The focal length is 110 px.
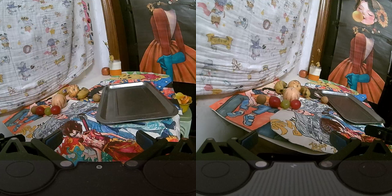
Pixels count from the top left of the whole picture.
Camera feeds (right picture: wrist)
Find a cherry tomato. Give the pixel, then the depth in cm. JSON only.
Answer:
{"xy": [295, 104], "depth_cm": 30.2}

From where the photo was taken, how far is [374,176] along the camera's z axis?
0.036m

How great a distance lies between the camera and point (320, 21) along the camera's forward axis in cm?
70.5

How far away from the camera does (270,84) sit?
467 mm

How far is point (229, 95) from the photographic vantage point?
0.927ft

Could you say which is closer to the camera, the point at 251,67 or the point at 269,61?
the point at 251,67

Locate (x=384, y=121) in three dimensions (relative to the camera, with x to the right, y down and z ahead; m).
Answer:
(0.328, 0.079, 0.299)

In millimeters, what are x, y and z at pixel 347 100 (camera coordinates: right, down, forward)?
(252, 9, 490)

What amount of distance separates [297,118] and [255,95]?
0.165m

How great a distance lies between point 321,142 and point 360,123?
0.196 metres

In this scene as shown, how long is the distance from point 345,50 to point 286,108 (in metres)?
0.911

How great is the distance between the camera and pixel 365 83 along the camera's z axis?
36.08 inches

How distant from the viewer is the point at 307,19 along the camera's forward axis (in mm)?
709

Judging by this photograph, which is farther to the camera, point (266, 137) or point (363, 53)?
point (363, 53)

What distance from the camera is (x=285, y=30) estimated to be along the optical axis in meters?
0.401

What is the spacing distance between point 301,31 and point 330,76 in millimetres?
569

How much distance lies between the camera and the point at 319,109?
13.21 inches

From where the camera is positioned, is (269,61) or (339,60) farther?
(339,60)
